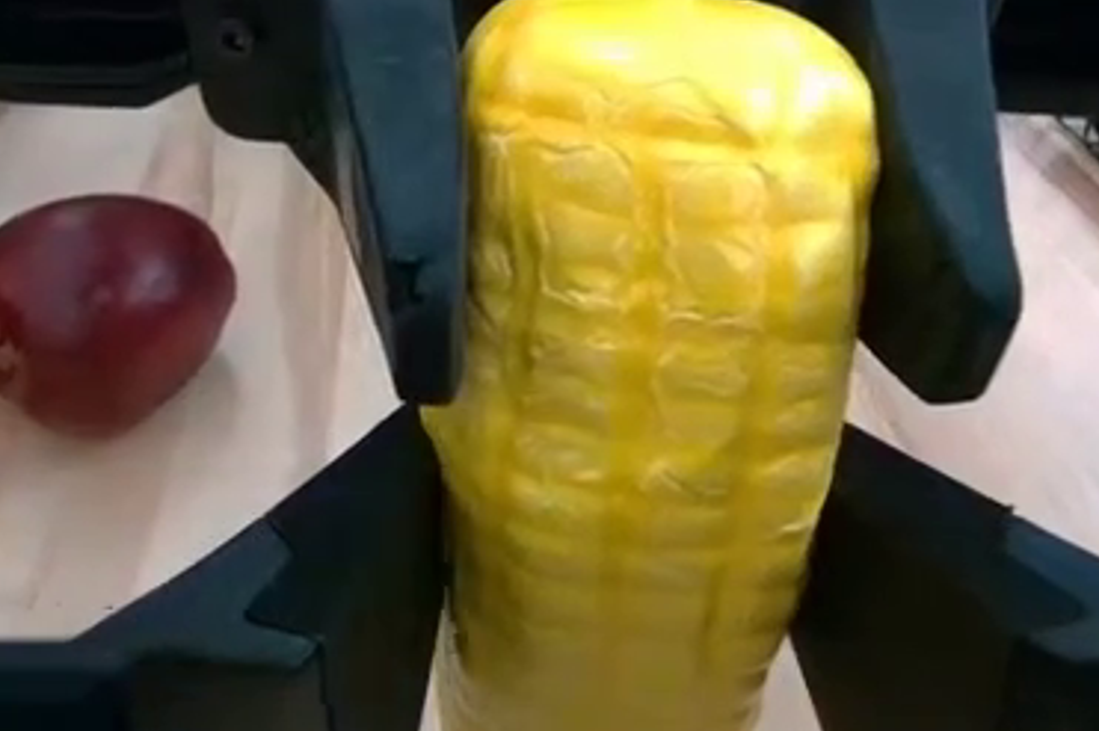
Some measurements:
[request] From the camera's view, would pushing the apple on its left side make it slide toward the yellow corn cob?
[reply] yes
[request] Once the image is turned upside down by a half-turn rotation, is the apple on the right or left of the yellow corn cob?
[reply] right
